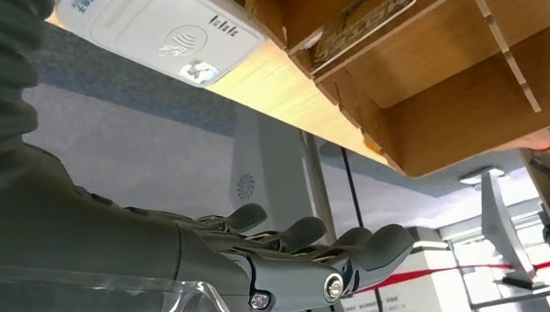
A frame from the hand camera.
Quick sanity check: the white card reader located at <161, 21> more than 0.6m out from the camera?
nope
i need the depth for the surface at <287, 189>
I need it in m. Answer in a sentence.
The scene depth at the surface at <287, 189> is 1.34m.
Out of the surface at <267, 153> and the surface at <76, 82>, which is closer in? Answer in a sentence.
Looking at the surface at <267, 153> and the surface at <76, 82>, the camera sits closer to the surface at <267, 153>.
At what distance from the camera does the surface at <62, 69> appear? I need it in m. Answer in a sentence.
From where the picture was taken, the surface at <62, 69> is about 1.51m away.
Which object has the greater depth, the surface at <275, 176> or the surface at <176, 25>? Answer in a sentence.
Ranking the surface at <275, 176> and the surface at <176, 25> by depth, the farther comes out as the surface at <275, 176>.
how far away is the surface at <191, 10> from the camera in this shot
I need it in m. Answer in a sentence.
In camera coordinates, the surface at <191, 10> has a depth of 0.25m.
